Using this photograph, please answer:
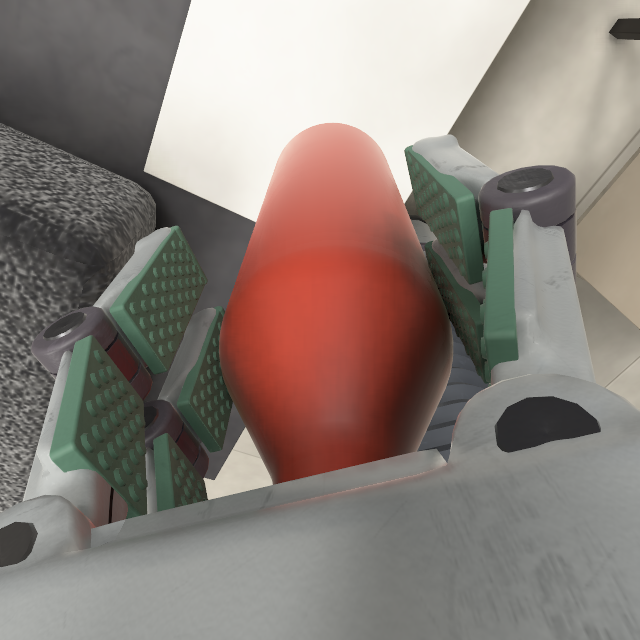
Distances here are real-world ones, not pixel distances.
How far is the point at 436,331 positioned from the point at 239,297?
0.173 feet

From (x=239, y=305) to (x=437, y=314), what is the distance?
0.171ft

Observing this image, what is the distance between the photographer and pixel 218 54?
14.44 inches

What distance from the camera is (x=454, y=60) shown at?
1.225ft

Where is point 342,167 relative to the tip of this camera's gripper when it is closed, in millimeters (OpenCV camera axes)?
(10, -50, 46)

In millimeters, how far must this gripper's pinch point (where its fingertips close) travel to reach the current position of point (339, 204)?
30

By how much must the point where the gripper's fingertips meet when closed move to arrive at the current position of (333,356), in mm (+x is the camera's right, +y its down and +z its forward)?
(4, 19, -31)

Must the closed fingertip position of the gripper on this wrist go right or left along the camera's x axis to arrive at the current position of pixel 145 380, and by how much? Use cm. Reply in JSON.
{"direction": "left", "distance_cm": 3.9}

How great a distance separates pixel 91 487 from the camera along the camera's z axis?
0.061 m

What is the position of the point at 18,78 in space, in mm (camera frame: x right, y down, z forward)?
(-256, -205, 375)

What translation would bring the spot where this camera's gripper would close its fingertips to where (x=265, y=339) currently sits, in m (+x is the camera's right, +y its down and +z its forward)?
(-0.012, 0.015, -0.022)

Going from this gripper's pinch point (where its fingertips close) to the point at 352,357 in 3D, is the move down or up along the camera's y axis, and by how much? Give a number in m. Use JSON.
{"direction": "down", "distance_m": 0.019}

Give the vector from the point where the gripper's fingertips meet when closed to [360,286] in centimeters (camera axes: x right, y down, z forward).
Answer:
(1.1, 0.2, -2.2)

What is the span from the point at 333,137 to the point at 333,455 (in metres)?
0.174

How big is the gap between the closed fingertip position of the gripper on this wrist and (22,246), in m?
0.259

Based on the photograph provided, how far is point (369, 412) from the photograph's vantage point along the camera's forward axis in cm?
9.3

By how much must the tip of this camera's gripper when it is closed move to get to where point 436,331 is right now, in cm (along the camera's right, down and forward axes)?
(3.1, 1.4, -1.5)

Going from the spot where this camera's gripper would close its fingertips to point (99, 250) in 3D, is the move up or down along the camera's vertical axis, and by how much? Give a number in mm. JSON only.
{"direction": "up", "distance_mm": 39}

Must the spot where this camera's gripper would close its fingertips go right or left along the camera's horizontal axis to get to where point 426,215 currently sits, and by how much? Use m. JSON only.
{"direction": "right", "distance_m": 0.030}

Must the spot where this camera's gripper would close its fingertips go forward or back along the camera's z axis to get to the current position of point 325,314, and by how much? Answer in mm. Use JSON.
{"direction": "back", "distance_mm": 26}
